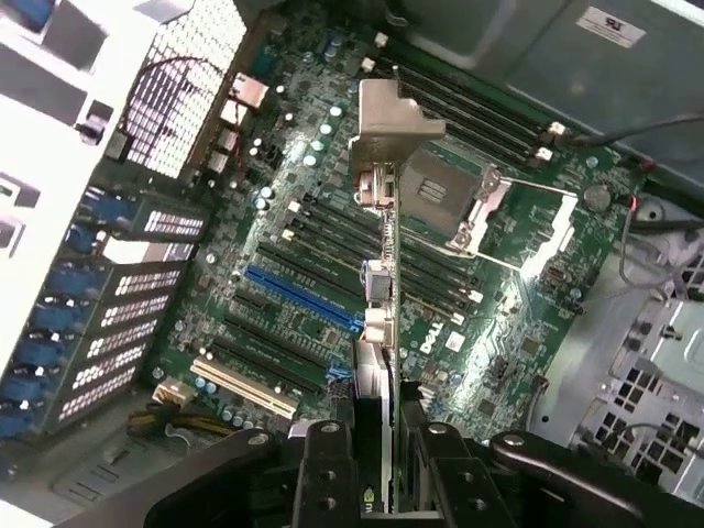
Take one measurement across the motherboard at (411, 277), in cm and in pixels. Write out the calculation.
True size ≈ 29.4 cm
Edges: (210, 182), (557, 346)
Apparent size = √((557 − 210)² + (346 − 182)²) = 384 px
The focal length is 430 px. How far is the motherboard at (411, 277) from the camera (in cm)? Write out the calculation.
Depth = focal length × true size ÷ apparent size = 430 × 29.4 ÷ 384 = 32.9 cm
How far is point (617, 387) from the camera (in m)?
0.344
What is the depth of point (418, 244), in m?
0.331
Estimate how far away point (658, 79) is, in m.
0.235
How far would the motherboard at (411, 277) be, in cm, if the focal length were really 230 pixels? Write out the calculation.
Depth = focal length × true size ÷ apparent size = 230 × 29.4 ÷ 384 = 17.6 cm
